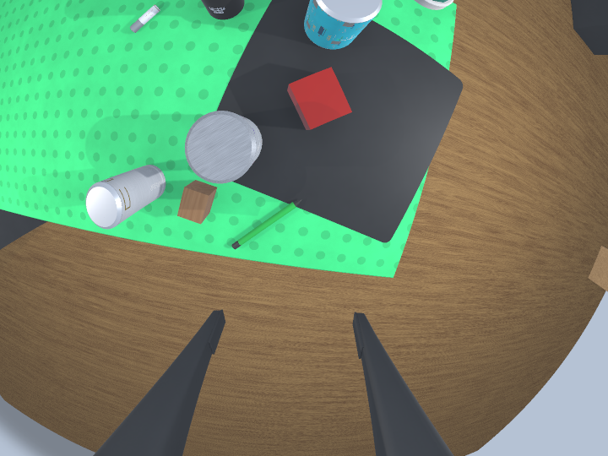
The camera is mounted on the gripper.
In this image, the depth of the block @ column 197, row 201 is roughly 12.6 inches.
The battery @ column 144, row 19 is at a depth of 9.8 inches.
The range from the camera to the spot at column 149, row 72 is 11.5 inches.
